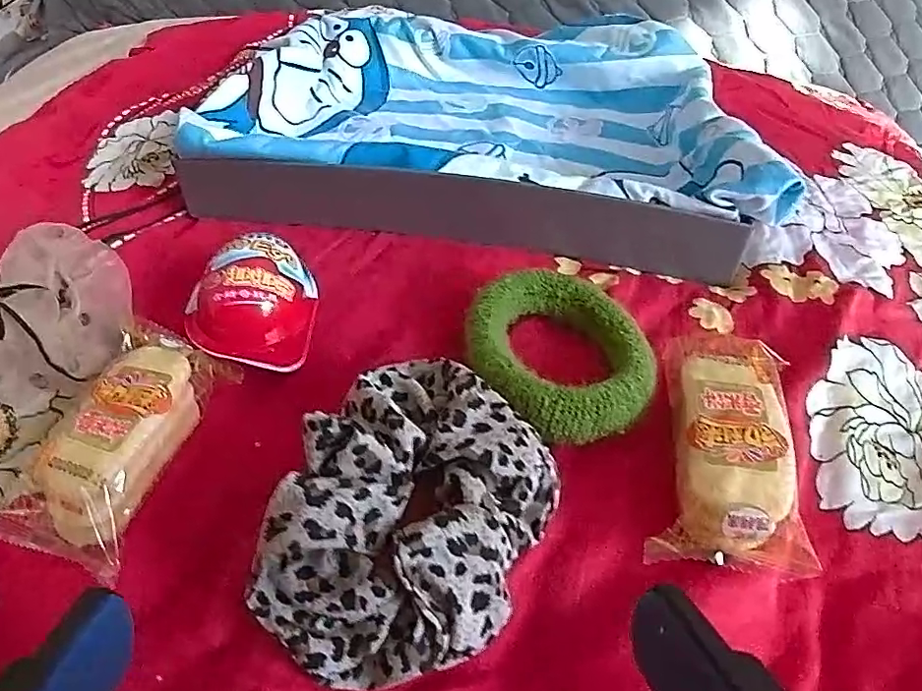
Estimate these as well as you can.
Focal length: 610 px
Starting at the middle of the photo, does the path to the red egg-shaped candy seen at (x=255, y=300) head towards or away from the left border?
towards

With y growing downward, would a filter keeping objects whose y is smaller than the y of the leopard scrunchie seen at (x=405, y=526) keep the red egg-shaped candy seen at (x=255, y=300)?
yes

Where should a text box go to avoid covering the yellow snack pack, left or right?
right

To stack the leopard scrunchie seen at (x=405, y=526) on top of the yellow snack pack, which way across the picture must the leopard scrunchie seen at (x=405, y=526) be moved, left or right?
left

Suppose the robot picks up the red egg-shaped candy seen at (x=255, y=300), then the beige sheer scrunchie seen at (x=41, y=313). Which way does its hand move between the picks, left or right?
left

